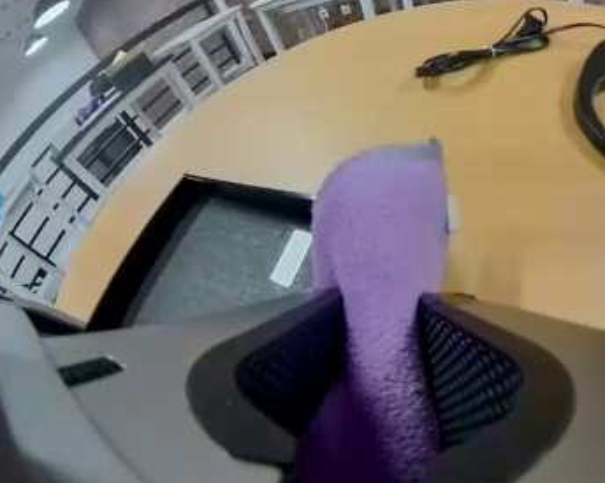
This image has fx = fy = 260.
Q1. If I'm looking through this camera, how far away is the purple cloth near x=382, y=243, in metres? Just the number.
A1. 0.100

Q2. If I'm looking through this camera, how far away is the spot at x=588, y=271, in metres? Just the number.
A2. 0.091

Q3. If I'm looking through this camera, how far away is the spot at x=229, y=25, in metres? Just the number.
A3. 2.202

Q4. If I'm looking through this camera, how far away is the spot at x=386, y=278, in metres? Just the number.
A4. 0.104

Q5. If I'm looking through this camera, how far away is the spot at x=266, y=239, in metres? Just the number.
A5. 0.202

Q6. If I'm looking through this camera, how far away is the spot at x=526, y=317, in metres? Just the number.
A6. 0.067

